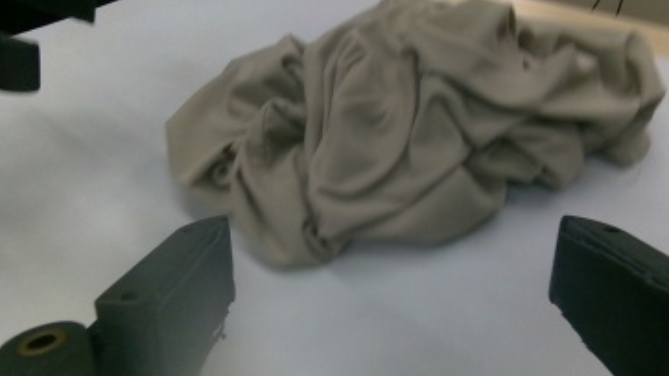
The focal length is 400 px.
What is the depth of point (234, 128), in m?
0.227
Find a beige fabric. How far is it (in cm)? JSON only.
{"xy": [360, 135], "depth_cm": 18.5}
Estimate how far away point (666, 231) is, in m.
0.188
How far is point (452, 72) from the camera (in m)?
0.177
